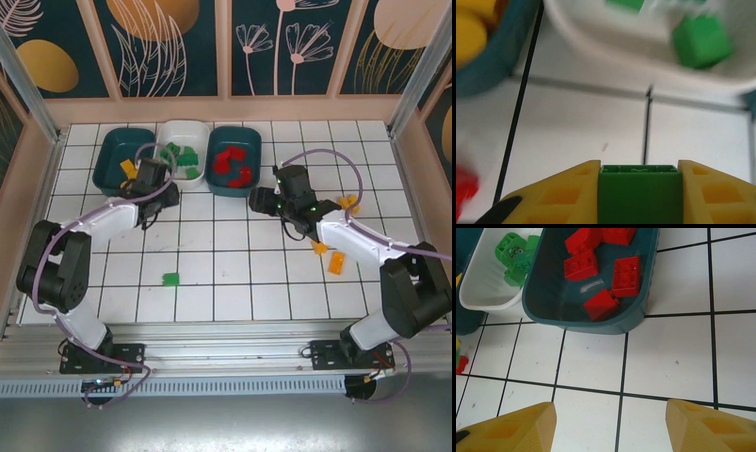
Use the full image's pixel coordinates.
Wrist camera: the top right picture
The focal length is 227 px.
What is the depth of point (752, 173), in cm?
19.7
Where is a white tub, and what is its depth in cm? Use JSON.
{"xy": [630, 35], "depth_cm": 20.0}
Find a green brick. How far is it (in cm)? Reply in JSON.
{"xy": [639, 200], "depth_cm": 6.5}
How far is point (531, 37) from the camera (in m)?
0.18
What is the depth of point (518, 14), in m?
0.12
